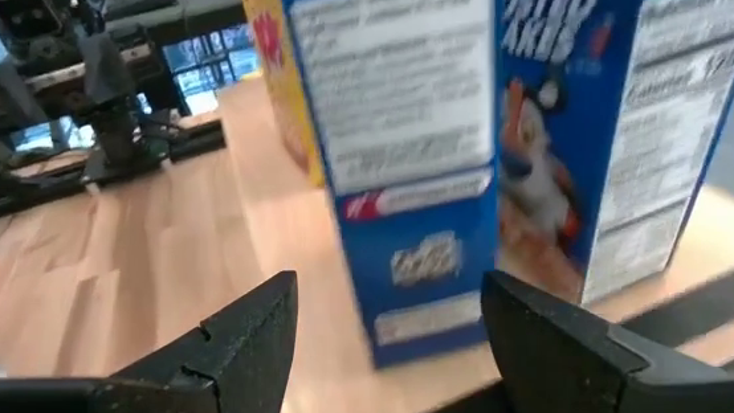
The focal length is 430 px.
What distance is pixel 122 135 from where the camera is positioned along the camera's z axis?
1.971 ft

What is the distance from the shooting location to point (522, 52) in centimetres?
12.8

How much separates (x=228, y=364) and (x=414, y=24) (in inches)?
2.58

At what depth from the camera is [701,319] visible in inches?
5.61

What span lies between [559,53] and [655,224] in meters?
0.066

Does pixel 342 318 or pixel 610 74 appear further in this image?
pixel 342 318

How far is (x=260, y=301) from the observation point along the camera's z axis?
0.280 feet

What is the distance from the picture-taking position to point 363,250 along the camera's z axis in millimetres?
111

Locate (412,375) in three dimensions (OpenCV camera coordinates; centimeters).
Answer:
(1.5, 5.5, 14.0)

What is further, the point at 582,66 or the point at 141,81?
the point at 141,81

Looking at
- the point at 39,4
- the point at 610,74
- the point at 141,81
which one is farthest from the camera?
the point at 141,81

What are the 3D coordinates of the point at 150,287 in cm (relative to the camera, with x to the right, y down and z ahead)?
(-21.8, 8.2, 42.3)

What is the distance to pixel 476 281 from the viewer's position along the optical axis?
123mm

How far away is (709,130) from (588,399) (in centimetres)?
10.1

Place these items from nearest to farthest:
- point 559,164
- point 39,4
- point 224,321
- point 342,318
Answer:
point 224,321, point 559,164, point 342,318, point 39,4

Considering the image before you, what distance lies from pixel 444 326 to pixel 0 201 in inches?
28.36

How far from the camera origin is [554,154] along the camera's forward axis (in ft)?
0.421

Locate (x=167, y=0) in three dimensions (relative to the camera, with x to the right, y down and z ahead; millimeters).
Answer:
(-448, -462, 953)

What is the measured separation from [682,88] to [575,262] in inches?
2.25

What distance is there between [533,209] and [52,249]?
57.1 cm

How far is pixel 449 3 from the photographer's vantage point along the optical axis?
79mm

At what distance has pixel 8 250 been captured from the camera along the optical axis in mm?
520

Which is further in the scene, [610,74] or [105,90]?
[105,90]
